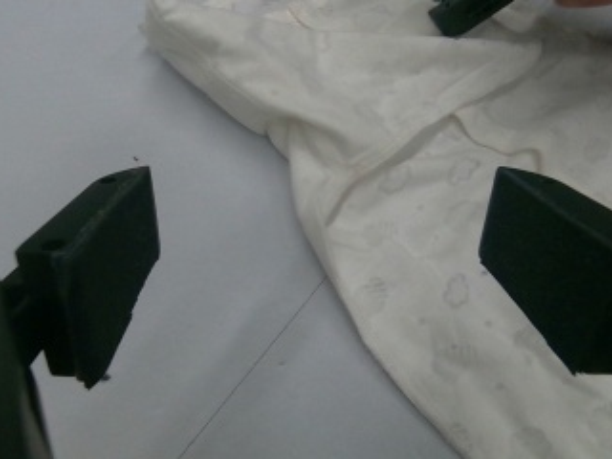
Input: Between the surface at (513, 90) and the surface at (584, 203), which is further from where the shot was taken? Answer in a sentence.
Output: In this photo, of the surface at (584, 203) and the surface at (513, 90), the more distant one is the surface at (513, 90).
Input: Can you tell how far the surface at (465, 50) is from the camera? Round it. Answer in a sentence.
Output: In this image, the depth of the surface at (465, 50) is roughly 0.25 meters.
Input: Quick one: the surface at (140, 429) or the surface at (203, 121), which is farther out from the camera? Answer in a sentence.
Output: Checking the surface at (203, 121) against the surface at (140, 429), the farther from the camera turns out to be the surface at (203, 121).
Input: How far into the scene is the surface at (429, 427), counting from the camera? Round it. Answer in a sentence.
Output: The depth of the surface at (429, 427) is 0.17 meters.
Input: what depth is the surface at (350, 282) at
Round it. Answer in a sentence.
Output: From the viewpoint of this photo, the surface at (350, 282) is 0.18 meters away.
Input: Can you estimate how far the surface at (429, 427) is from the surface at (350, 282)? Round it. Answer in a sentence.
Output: In the real scene, the surface at (350, 282) and the surface at (429, 427) are separated by 0.07 meters, point to point.
